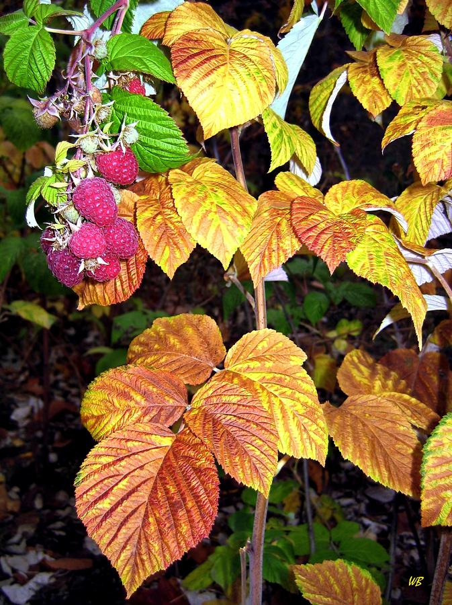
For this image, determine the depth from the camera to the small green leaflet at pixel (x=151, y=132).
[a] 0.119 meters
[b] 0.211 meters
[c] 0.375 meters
[c]
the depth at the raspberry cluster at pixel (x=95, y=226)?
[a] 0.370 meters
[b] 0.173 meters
[a]
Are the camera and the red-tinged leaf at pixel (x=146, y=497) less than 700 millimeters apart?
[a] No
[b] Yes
[b]
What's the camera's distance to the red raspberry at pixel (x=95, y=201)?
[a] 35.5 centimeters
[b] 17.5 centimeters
[a]
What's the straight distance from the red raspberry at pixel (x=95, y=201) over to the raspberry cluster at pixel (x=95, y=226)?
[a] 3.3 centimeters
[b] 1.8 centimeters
[b]
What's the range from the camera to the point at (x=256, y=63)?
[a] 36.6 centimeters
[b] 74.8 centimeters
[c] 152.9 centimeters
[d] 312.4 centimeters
[a]
